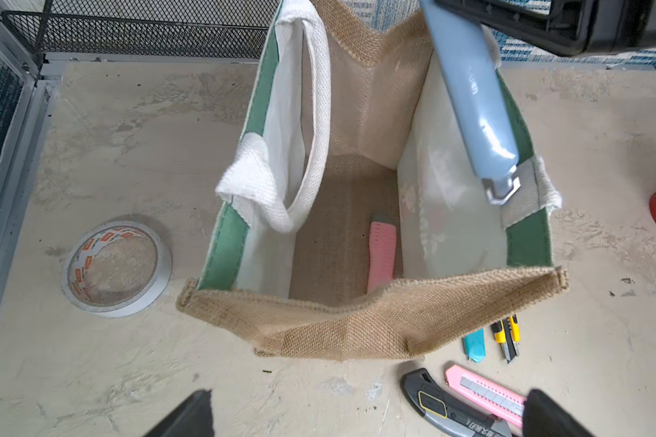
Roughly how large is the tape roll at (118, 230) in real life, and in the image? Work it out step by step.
Real span ≈ 9.6 cm
Opposite edges: (78, 242), (156, 298)
Apparent span = √((156 − 78)² + (298 − 242)²) = 96 px
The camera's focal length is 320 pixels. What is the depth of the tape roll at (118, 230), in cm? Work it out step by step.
Depth = focal length × real span ÷ apparent span = 320 × 9.6 ÷ 96 = 32.0 cm
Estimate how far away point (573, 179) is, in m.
0.503
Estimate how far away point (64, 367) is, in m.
0.301
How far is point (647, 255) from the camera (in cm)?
47.3
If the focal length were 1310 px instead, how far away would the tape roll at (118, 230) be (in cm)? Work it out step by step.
Depth = focal length × real span ÷ apparent span = 1310 × 9.6 ÷ 96 = 131.0 cm
